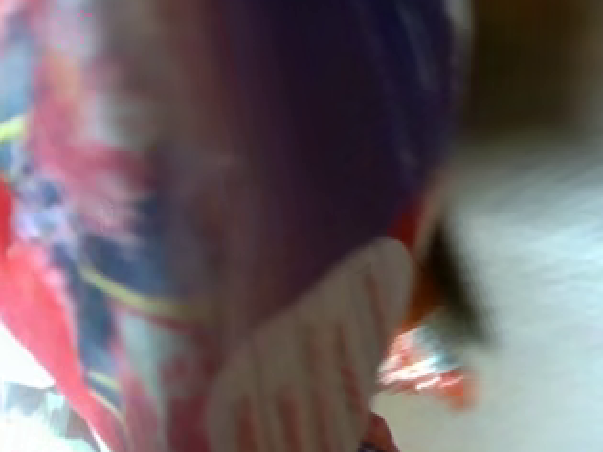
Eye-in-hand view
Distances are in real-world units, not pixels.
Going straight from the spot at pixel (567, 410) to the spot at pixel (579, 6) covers 11 cm.
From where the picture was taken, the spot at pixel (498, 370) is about 17 cm away.
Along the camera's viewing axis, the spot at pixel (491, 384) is 18 cm out.
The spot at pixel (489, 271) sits 15 cm from the camera.
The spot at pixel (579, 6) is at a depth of 10 cm.
